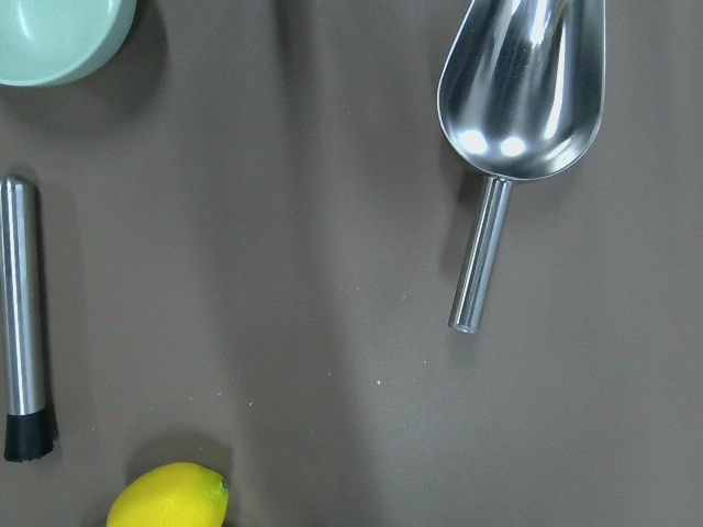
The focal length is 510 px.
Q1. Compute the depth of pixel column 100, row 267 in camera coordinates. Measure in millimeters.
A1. 376 mm.

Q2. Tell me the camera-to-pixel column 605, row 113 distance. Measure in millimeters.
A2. 334 mm.

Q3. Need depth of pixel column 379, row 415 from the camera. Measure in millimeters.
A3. 372 mm.

